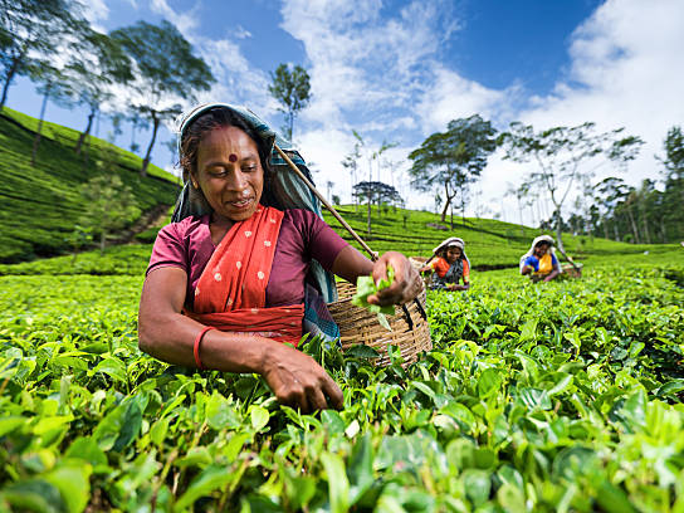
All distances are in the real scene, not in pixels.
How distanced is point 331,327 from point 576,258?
2950 cm

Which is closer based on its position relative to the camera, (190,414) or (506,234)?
(190,414)

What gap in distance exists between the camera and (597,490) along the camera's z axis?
18.9 inches

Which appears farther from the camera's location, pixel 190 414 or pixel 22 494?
pixel 190 414

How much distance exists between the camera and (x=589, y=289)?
142 inches

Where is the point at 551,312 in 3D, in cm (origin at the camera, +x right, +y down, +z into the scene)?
(147, 39, 228)

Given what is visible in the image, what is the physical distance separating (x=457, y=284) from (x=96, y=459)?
610cm

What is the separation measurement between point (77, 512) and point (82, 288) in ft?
27.9

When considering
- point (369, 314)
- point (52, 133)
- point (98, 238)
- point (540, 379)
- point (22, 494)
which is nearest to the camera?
point (22, 494)

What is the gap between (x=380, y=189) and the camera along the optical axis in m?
44.7

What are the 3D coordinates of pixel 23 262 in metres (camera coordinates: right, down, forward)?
(-14.36, 0.26, 14.89)

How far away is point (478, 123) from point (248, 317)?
4108cm

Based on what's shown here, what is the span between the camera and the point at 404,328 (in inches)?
57.1

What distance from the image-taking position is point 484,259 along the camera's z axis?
18820mm

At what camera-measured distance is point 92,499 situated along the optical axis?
581 millimetres

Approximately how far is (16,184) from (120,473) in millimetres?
32043

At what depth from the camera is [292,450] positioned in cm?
78

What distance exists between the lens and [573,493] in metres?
0.48

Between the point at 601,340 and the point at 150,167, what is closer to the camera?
the point at 601,340

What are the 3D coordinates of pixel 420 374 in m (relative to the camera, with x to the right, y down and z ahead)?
(0.28, 0.41, 1.15)

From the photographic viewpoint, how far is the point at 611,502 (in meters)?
0.46

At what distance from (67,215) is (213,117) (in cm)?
2696

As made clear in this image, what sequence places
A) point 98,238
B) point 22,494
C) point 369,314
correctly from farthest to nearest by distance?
point 98,238 → point 369,314 → point 22,494
